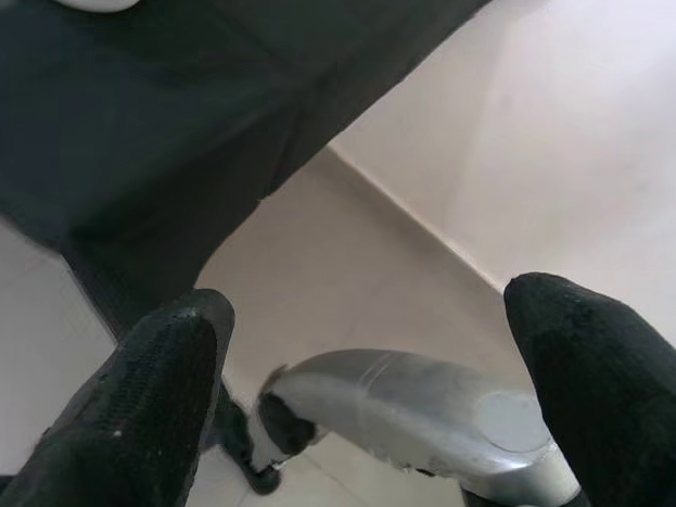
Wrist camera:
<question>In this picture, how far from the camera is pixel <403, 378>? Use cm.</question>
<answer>37.0 cm</answer>
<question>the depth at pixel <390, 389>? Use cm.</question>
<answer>36.9 cm</answer>
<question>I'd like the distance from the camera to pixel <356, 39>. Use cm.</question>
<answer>26.8 cm</answer>
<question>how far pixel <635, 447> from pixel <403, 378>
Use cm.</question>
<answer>31.9 cm</answer>
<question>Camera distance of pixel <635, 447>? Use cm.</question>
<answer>6.2 cm</answer>
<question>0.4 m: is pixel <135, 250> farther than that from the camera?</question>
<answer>No</answer>
